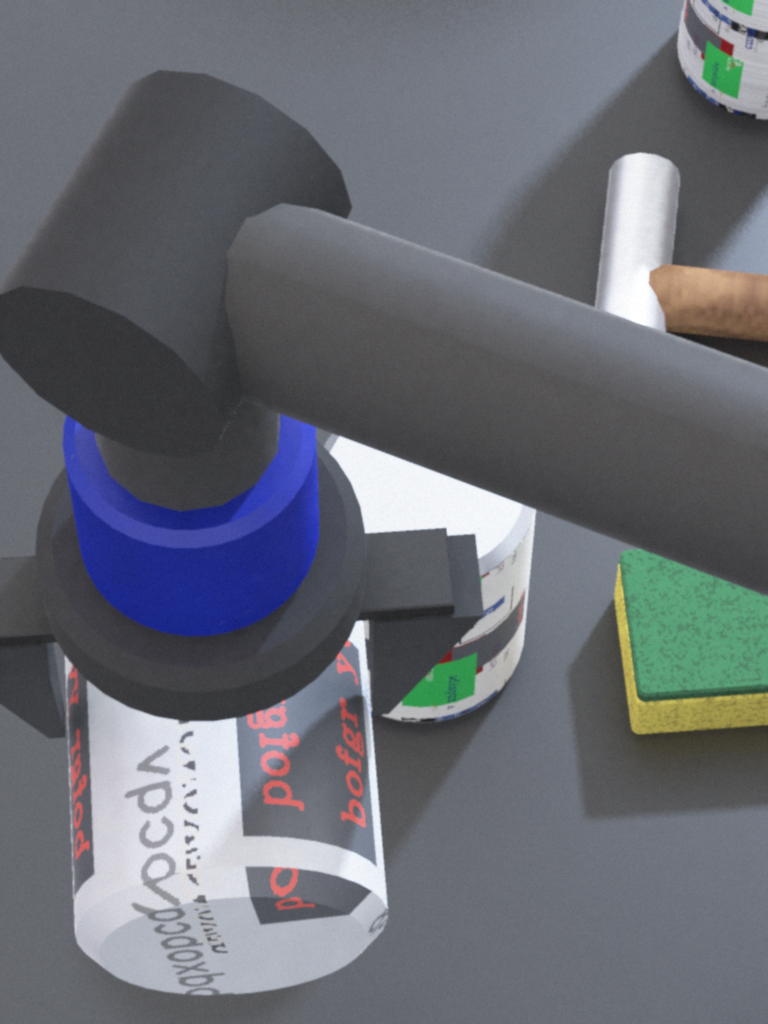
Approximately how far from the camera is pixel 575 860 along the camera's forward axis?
1106 millimetres

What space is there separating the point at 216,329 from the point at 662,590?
1.606ft

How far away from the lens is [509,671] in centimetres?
112.9

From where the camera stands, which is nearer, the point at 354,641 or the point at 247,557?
the point at 247,557

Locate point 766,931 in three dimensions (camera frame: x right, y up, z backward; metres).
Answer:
(0.130, -0.143, -1.094)

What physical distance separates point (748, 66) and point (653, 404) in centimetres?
61.8

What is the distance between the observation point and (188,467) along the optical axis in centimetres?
71.4

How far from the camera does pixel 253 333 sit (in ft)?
2.14

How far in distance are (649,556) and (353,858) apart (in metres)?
0.31

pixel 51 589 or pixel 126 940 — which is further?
pixel 126 940

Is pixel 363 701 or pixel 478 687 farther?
pixel 478 687

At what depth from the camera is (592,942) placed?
1.09 meters

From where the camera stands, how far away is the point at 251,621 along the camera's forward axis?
77.0 centimetres

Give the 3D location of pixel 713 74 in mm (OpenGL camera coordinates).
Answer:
(127, 169, -1239)

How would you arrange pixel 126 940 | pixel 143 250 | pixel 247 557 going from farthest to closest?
1. pixel 126 940
2. pixel 247 557
3. pixel 143 250

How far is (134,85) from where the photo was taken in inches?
26.92

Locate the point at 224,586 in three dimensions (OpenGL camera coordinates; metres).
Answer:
(-0.037, -0.017, -0.749)

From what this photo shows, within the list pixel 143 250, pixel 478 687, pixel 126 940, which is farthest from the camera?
pixel 478 687

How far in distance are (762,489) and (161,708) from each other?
21.1 centimetres

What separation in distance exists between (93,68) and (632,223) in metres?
0.23

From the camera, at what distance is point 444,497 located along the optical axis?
104.9 cm

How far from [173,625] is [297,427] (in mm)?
61

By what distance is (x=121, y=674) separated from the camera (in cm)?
77.3
